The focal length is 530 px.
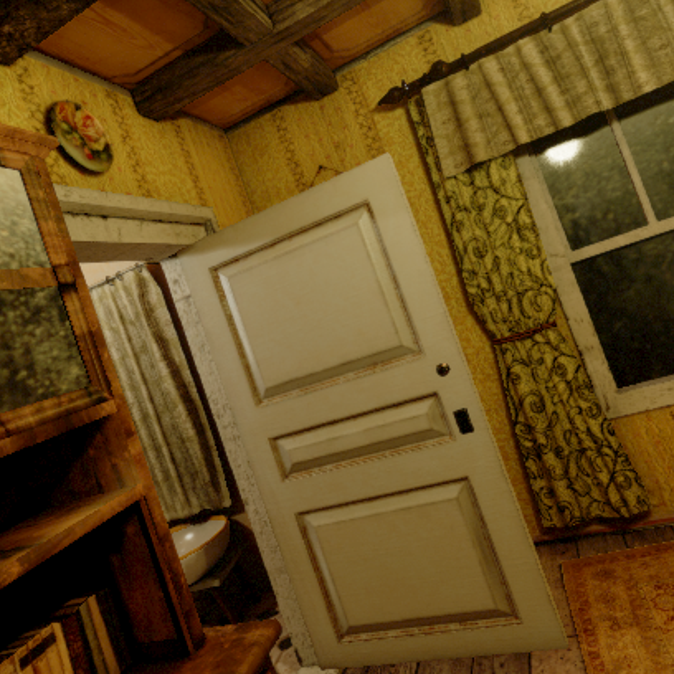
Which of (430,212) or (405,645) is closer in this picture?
(405,645)

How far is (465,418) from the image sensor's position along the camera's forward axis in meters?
2.17

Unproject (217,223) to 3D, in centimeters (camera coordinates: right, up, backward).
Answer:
(-62, 59, -267)

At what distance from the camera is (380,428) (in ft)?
7.59

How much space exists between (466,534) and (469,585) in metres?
0.22

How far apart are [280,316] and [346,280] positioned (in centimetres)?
36

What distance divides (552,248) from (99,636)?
253cm

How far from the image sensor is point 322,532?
248 centimetres

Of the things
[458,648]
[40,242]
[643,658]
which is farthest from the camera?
[458,648]

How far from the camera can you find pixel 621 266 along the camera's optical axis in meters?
2.77

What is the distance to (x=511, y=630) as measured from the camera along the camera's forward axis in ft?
7.43

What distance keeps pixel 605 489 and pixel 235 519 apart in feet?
7.49

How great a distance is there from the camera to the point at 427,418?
2.24m

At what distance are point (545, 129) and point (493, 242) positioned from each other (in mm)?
593

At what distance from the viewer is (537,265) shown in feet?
8.88

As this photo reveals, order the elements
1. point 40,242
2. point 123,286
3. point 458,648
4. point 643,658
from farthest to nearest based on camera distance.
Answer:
1. point 123,286
2. point 458,648
3. point 643,658
4. point 40,242

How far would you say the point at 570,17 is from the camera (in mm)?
2446

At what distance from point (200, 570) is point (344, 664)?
1.06 metres

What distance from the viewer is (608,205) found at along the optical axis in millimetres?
2745

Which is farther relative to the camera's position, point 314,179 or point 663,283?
point 314,179

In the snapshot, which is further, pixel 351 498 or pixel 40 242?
pixel 351 498

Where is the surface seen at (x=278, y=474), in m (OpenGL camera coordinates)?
(-0.28, -0.63, -2.51)

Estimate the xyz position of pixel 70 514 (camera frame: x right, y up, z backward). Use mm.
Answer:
(-572, -376, -1142)
